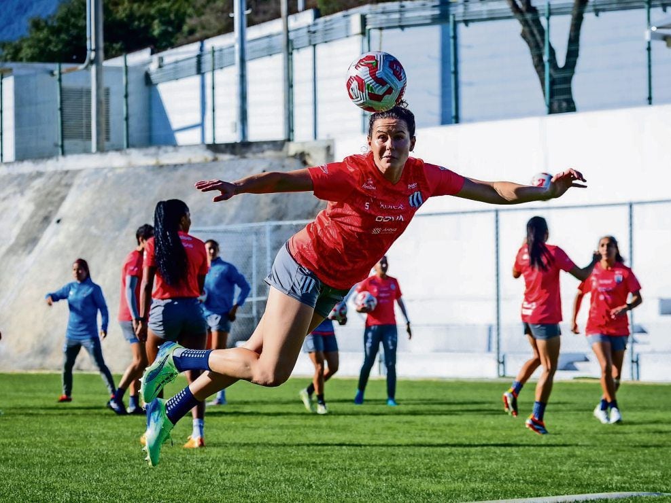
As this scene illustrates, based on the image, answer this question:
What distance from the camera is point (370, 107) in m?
7.48

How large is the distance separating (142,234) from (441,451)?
4547mm

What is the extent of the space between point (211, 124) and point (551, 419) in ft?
70.9

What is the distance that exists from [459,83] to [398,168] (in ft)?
62.3

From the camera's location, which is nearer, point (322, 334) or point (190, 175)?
point (322, 334)

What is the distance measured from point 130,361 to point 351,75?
1712 centimetres

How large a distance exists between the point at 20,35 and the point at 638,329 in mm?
24504

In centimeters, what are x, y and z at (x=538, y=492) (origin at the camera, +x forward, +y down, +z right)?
(776, 157, 132)

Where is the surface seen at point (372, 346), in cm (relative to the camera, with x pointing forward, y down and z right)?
(1610, 128, 49)

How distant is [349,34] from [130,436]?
67.6ft

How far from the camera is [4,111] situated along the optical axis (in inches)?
1433

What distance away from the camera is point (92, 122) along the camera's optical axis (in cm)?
3348

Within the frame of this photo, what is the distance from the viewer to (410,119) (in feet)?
23.8

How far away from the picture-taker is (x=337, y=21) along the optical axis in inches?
1236

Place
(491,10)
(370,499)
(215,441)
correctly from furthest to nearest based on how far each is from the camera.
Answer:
(491,10)
(215,441)
(370,499)

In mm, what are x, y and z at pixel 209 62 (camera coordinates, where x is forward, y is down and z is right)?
(34189, -5371, -3579)

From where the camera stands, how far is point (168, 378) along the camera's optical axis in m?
7.94

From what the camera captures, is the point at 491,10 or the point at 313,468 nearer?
the point at 313,468

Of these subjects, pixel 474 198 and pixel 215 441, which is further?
pixel 215 441

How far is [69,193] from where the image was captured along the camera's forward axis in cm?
3031

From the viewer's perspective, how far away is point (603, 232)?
22293 millimetres

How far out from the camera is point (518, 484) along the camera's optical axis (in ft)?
26.7

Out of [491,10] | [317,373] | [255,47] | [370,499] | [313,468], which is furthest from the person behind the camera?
[255,47]
